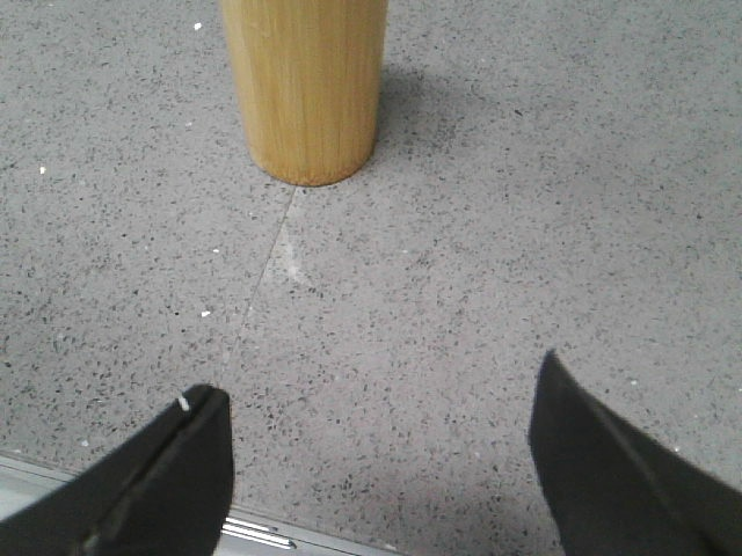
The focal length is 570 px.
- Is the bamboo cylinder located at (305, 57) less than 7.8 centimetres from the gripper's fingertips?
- no
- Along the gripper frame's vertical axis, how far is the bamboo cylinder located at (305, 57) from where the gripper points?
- up by 6.8 centimetres
